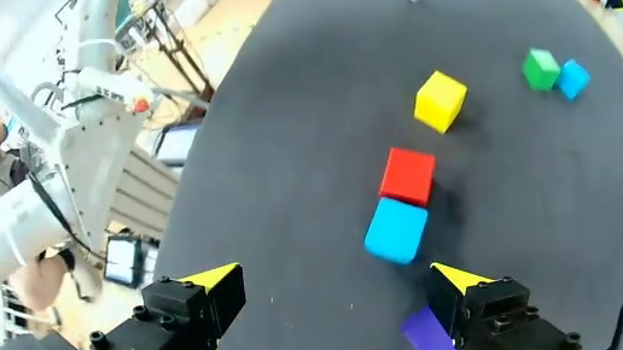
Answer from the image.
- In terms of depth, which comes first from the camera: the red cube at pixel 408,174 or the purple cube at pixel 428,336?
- The purple cube.
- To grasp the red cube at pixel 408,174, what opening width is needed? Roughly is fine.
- ~3 centimeters.
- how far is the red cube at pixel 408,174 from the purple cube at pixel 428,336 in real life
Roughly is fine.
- ~10 centimeters.
